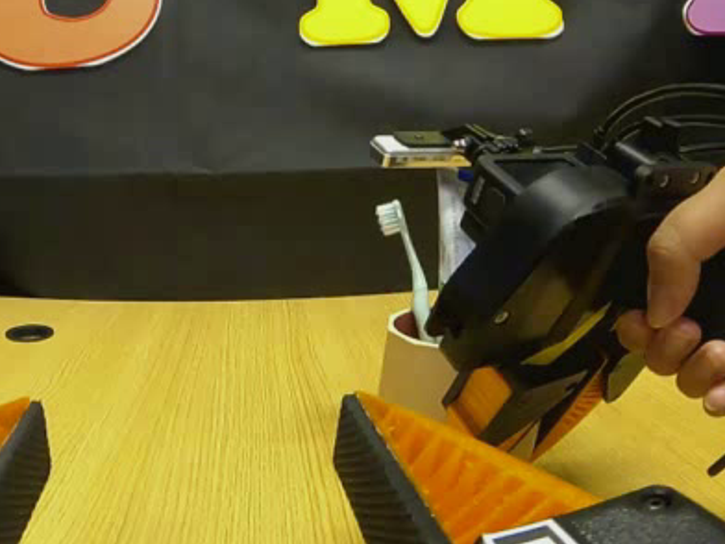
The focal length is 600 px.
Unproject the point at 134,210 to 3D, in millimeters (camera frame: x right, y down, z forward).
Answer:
(-268, -80, 657)

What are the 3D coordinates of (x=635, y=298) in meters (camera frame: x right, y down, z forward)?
(0.115, 0.017, 0.230)

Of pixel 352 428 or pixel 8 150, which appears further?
pixel 8 150

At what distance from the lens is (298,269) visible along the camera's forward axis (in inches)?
28.24

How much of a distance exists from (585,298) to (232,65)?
55.8cm

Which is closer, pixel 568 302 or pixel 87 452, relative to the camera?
pixel 568 302

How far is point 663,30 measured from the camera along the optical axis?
69.9cm

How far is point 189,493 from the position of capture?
0.32m

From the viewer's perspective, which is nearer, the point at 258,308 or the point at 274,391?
the point at 274,391

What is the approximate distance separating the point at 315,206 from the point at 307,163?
0.06 meters

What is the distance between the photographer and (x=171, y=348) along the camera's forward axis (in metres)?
0.55

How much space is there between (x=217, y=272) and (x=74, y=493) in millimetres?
433

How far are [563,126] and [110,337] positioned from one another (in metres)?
0.61

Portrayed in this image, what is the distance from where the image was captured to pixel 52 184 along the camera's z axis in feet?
2.06

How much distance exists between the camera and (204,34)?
0.62 meters

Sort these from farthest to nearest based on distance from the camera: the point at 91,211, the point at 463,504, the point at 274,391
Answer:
the point at 91,211 → the point at 274,391 → the point at 463,504

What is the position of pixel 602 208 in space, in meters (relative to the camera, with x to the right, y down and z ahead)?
(0.083, -0.020, 0.192)

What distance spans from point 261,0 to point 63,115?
0.29 m

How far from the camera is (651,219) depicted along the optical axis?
208 millimetres

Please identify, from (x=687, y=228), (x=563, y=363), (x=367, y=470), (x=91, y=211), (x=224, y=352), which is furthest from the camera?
(x=91, y=211)

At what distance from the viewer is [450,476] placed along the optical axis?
12.3 centimetres

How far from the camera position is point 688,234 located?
197 millimetres

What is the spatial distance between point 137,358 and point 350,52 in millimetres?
456
